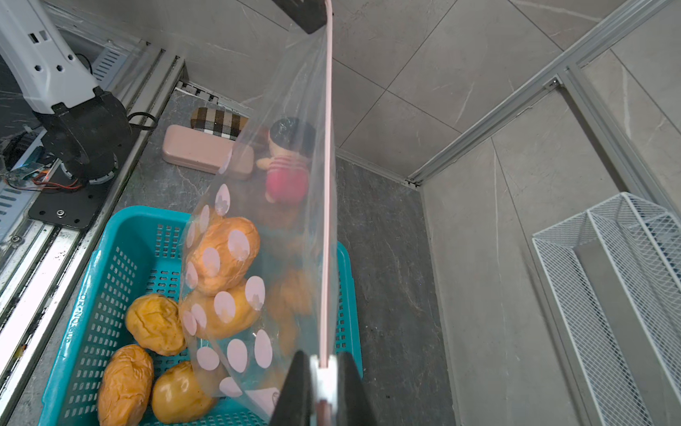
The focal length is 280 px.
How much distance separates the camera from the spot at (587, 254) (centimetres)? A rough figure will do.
Looks like 49 cm.
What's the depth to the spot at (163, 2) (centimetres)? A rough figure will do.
The camera is 52 cm from the spot at (163, 2).
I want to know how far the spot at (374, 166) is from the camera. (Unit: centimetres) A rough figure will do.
I'd say 81 cm.
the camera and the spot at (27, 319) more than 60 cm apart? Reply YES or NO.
NO
